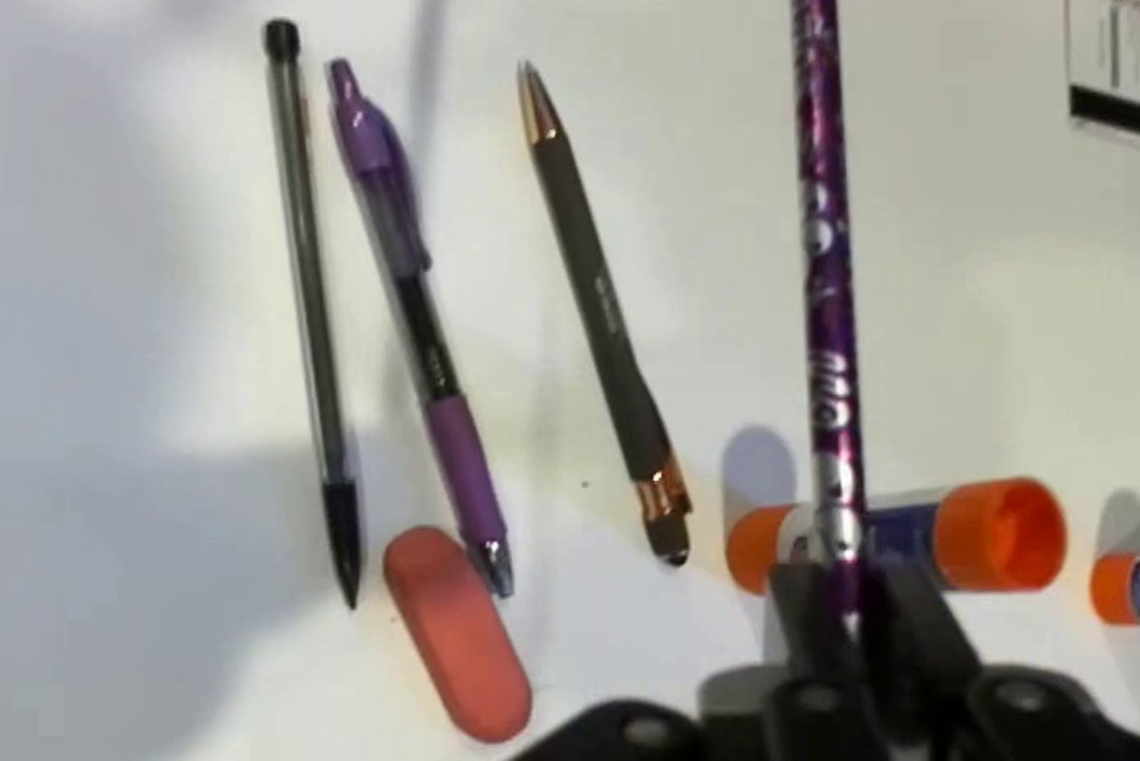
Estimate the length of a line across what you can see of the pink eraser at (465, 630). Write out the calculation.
Actual size ~ 2.2 cm
Opposite edges: (418, 654), (498, 615)
Apparent size = sqrt((498 - 418)**2 + (654 - 615)**2) = 89 px
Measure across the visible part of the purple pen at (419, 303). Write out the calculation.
Actual size ~ 14.3 cm
Opposite edges: (344, 59), (510, 595)
Apparent size = sqrt((510 - 344)**2 + (595 - 59)**2) = 561 px
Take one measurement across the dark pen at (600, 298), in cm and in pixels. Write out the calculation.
Actual size ~ 14.7 cm
Opposite edges: (528, 64), (682, 565)
Apparent size = sqrt((682 - 528)**2 + (565 - 64)**2) = 524 px
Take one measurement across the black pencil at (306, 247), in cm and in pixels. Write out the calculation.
Actual size ~ 14.7 cm
Opposite edges: (277, 19), (352, 607)
Apparent size = sqrt((352 - 277)**2 + (607 - 19)**2) = 593 px
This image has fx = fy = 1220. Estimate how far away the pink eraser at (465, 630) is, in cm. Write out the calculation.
Distance = focal length * actual size / apparent size = 1220 * 2.2 / 89 = 30.2 cm
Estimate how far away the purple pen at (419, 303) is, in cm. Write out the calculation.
Distance = focal length * actual size / apparent size = 1220 * 14.3 / 561 = 31.1 cm
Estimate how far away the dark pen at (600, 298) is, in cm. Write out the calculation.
Distance = focal length * actual size / apparent size = 1220 * 14.7 / 524 = 34.2 cm
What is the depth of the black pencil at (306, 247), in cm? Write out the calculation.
Distance = focal length * actual size / apparent size = 1220 * 14.7 / 593 = 30.2 cm
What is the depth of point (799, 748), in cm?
11.7
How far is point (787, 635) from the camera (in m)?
0.150
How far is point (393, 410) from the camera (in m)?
0.316
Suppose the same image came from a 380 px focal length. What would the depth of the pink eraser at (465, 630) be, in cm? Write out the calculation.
Distance = focal length * actual size / apparent size = 380 * 2.2 / 89 = 9.4 cm
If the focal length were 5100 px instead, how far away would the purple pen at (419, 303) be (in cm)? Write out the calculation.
Distance = focal length * actual size / apparent size = 5100 * 14.3 / 561 = 130.0 cm
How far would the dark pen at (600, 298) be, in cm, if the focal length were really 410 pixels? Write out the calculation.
Distance = focal length * actual size / apparent size = 410 * 14.7 / 524 = 11.5 cm
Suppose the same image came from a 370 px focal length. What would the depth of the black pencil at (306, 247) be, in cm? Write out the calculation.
Distance = focal length * actual size / apparent size = 370 * 14.7 / 593 = 9.2 cm
